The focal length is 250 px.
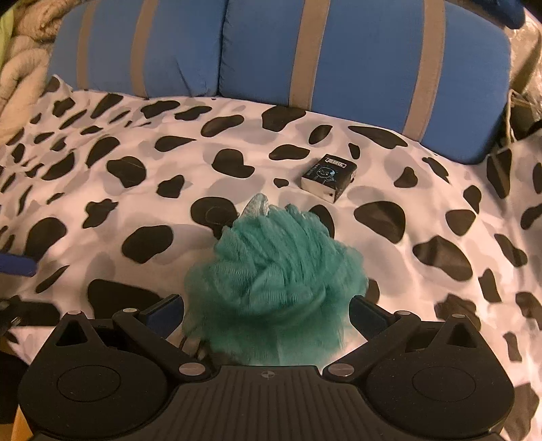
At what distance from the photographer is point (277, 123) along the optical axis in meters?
0.428

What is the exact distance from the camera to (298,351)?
14.6 centimetres

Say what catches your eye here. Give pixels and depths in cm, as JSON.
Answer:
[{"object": "teal bath pouf", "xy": [276, 282], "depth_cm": 14.7}]

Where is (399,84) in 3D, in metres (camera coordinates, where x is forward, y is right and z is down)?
(0.344, 0.232, -0.265)

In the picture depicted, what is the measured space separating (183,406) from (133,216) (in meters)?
0.292

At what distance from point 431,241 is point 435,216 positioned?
0.145ft

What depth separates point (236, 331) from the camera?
15.1cm

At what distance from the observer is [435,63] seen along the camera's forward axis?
29.2cm

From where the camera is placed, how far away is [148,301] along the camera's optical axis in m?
0.226

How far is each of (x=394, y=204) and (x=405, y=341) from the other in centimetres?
27.3

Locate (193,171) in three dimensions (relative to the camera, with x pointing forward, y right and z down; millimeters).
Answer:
(349, -106, -94)

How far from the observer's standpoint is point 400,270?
0.784 ft

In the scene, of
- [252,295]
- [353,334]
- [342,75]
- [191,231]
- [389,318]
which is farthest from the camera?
[342,75]

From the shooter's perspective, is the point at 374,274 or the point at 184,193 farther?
the point at 184,193

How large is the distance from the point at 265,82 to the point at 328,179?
0.270 m

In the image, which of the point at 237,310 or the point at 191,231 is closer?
the point at 237,310

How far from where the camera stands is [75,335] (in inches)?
2.55

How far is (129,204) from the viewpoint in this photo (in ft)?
0.979
